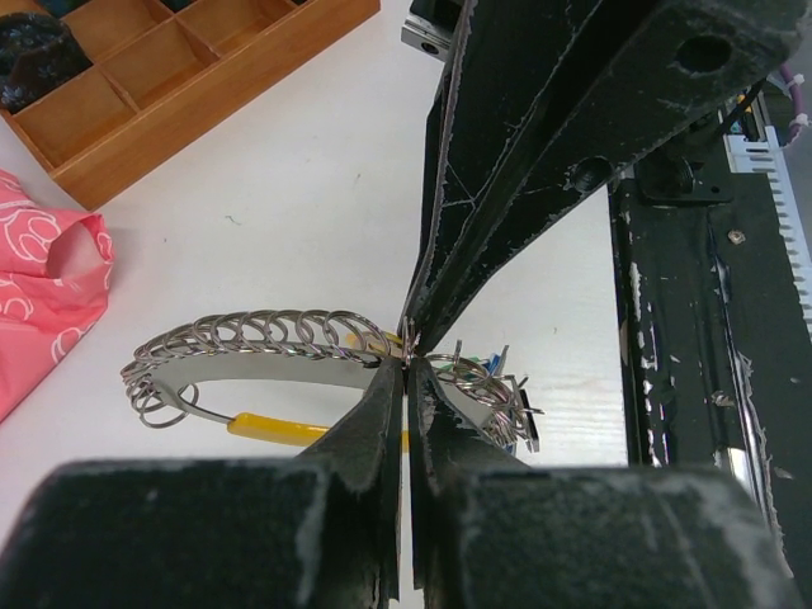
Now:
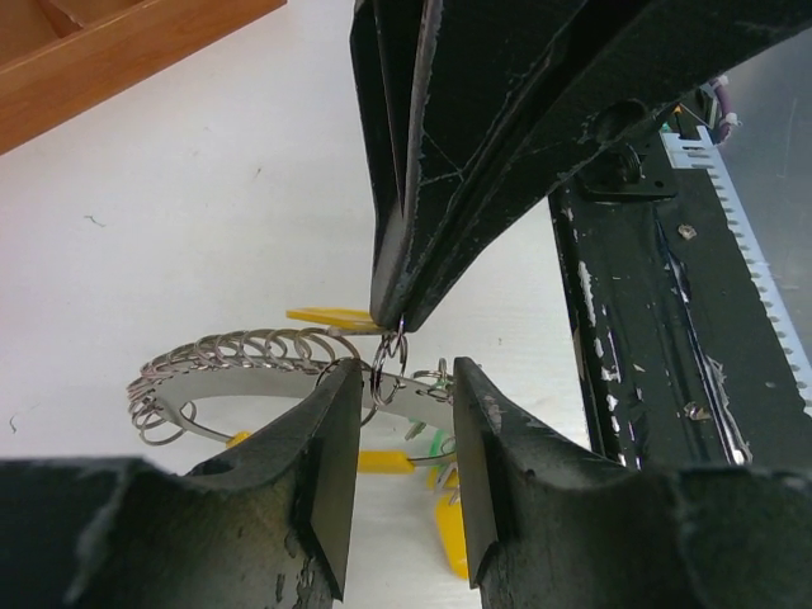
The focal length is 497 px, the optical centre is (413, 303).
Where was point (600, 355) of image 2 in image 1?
[642, 346]
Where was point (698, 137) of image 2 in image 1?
[765, 139]
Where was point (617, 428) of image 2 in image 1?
[649, 408]
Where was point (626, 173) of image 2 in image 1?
[682, 179]
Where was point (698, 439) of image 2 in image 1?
[720, 422]
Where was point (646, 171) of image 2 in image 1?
[703, 178]
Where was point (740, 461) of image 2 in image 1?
[754, 443]
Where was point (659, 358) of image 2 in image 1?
[694, 351]
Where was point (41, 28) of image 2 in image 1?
[183, 52]
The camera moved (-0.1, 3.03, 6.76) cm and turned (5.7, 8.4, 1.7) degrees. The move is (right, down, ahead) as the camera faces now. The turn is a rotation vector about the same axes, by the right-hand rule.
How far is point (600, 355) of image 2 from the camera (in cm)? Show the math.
Same point in image 1: (642, 346)
Lens distortion: small
Without the rotation = (642, 346) rotated by (-5.7, -8.4, -1.7) degrees = (563, 387)
Parallax in x = 563 − 600 = -37 px
Pixels from centre = 563 − 413 = 150 px
Depth = (focal length × move right − pixels from centre × move ahead) ÷ parallax = (497 × (-0.1) − 150 × 6.76) ÷ (-37) = (-49.7 − 1014) ÷ (-37) = -1063.7 ÷ (-37) = 28.7 cm
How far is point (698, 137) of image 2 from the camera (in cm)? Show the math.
Same point in image 1: (765, 139)
Lens distortion: small
Without the rotation = (765, 139) rotated by (-5.7, -8.4, -1.7) degrees = (654, 195)
Parallax in y = 195 − 137 = 58 px
Pixels from centre = 195 − 303 = -108 px
Depth = (focal length × move down − pixels from centre × move ahead) ÷ parallax = (497 × 3.03 − (-108) × 6.76) ÷ 58 = (1505.91 − (-730.08)) ÷ 58 = 2235.99 ÷ 58 = 38.6 cm
